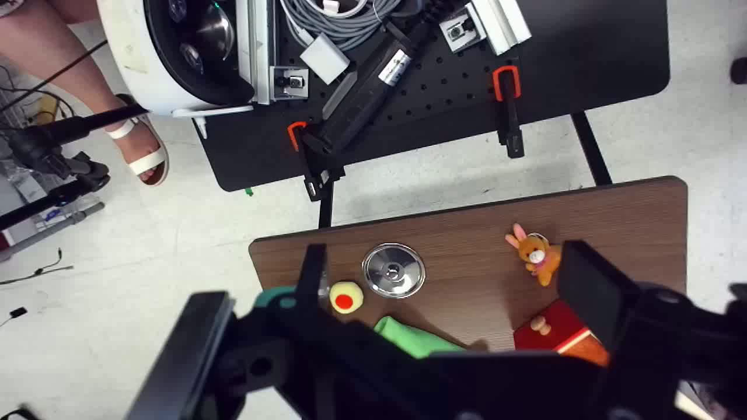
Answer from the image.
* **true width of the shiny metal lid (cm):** 9.7
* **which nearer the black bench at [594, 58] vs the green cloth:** black bench
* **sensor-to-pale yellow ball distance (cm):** 66.5
